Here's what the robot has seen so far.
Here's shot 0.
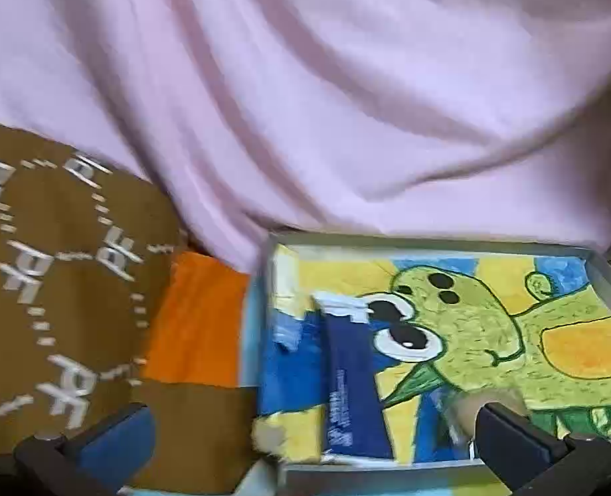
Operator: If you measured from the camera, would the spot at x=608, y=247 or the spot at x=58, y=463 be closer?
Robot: The spot at x=58, y=463
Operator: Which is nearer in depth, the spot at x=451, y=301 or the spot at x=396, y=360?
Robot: The spot at x=396, y=360
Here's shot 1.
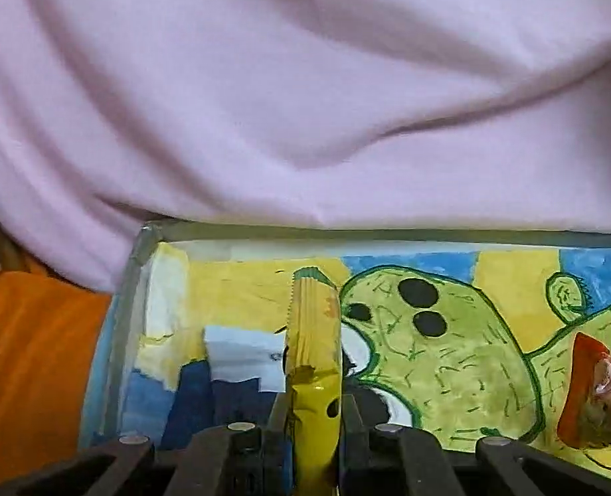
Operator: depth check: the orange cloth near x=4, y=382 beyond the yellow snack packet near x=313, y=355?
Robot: Yes
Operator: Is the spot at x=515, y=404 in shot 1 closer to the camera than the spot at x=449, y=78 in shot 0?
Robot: Yes
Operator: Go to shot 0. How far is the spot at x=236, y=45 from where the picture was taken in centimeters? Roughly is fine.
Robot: Around 38 centimeters
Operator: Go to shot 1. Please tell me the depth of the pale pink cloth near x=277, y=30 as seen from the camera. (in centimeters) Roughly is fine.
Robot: Around 24 centimeters
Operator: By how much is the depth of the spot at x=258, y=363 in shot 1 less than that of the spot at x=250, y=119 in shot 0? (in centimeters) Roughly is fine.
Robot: 16 centimeters
